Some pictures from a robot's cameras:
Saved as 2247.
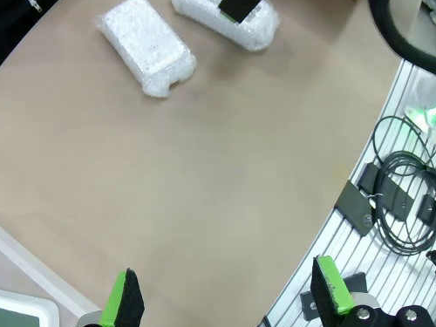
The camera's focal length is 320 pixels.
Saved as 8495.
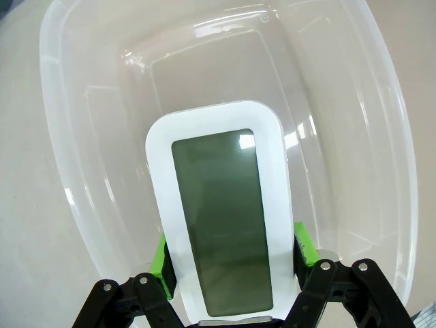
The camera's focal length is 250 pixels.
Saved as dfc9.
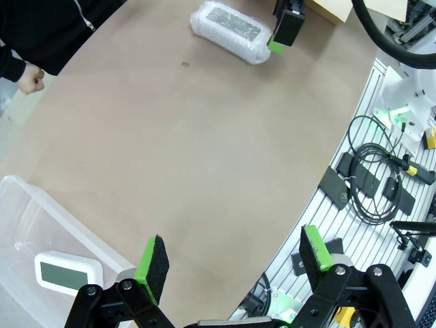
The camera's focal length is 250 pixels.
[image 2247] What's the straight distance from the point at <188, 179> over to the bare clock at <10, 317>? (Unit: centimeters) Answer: Measured point to point, the point at <188, 179> and the bare clock at <10, 317> are 33.4 centimetres apart.
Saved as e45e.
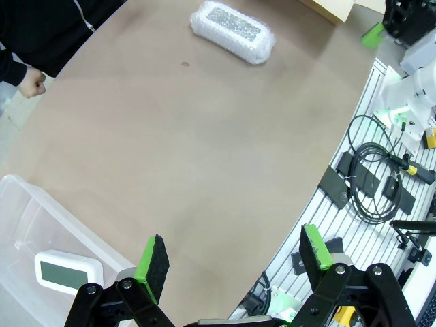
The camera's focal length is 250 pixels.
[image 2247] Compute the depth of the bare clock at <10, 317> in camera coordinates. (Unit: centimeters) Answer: From where the picture was taken, the bare clock at <10, 317> is about 33.7 centimetres away.
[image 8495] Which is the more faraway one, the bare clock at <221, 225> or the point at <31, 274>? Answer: Of the bare clock at <221, 225> and the point at <31, 274>, the more remote from the camera is the point at <31, 274>.
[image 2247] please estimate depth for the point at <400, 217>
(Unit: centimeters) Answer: The point at <400, 217> sits 62.7 centimetres from the camera.
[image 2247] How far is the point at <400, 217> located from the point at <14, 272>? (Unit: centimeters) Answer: The distance from the point at <400, 217> to the point at <14, 272> is 76.6 centimetres.
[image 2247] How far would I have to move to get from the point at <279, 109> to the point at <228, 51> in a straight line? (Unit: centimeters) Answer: The distance separating the point at <279, 109> and the point at <228, 51> is roughly 12.4 centimetres.
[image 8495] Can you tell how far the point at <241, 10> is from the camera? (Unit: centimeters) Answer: By my estimate, the point at <241, 10> is 20.5 centimetres from the camera.
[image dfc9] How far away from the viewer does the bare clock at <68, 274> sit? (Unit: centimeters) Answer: The range from the camera to the bare clock at <68, 274> is 36.1 centimetres.
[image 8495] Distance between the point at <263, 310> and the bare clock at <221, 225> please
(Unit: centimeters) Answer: The point at <263, 310> and the bare clock at <221, 225> sit about 6.1 centimetres from each other.
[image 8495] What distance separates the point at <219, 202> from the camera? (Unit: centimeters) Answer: The estimated depth of the point at <219, 202> from the camera is 11.4 centimetres.
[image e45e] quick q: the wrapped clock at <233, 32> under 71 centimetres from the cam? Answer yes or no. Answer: Yes.
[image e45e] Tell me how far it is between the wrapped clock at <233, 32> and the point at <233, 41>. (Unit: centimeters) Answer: The real-world distance between the wrapped clock at <233, 32> and the point at <233, 41> is approximately 2.0 centimetres.
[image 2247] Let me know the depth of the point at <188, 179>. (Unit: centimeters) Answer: Measured from the camera, the point at <188, 179> is 45.1 centimetres away.
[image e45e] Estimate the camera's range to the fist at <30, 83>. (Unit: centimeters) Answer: The distance between the lens and the fist at <30, 83> is 47.9 centimetres.
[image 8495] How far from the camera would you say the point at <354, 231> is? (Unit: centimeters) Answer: The point at <354, 231> sits 23.3 centimetres from the camera.
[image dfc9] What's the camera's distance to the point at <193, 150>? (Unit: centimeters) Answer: The point at <193, 150> is at a depth of 45.4 centimetres.
